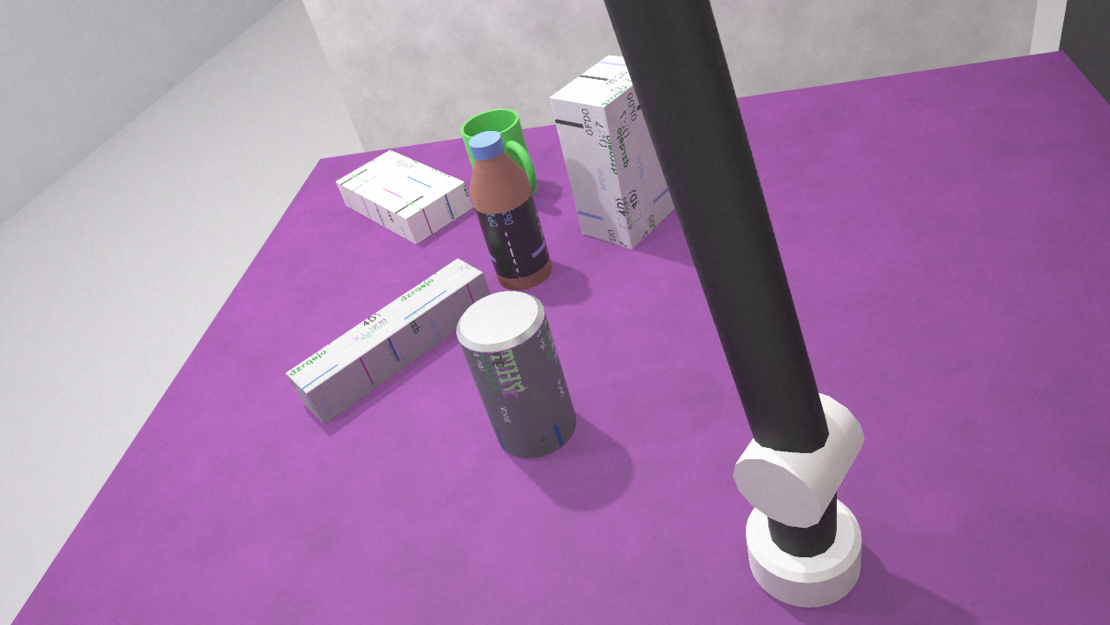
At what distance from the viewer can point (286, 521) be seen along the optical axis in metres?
0.65

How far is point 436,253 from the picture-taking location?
900 mm

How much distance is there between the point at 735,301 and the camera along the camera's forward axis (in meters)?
0.39

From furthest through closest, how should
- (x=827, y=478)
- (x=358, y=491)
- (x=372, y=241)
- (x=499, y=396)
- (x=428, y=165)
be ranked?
(x=428, y=165) → (x=372, y=241) → (x=358, y=491) → (x=499, y=396) → (x=827, y=478)

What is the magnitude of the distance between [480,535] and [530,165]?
43.2 cm

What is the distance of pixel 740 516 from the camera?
559mm

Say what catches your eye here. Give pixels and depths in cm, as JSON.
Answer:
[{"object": "bottle", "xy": [507, 215], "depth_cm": 75.9}, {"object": "box", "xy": [387, 341], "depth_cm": 73.7}]

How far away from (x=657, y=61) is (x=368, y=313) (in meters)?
0.57

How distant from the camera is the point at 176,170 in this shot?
3.03m

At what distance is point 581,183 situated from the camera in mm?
814

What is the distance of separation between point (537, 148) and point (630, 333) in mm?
396

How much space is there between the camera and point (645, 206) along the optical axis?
820mm

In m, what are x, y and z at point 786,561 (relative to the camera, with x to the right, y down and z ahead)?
(0.139, 0.149, 0.488)

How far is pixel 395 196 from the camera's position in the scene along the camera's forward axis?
94.5 cm

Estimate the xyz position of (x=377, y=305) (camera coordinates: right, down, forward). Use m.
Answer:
(-0.184, -0.008, 0.849)

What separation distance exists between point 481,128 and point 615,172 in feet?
0.78

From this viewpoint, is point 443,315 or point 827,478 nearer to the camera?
point 827,478

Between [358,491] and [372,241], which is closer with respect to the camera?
[358,491]
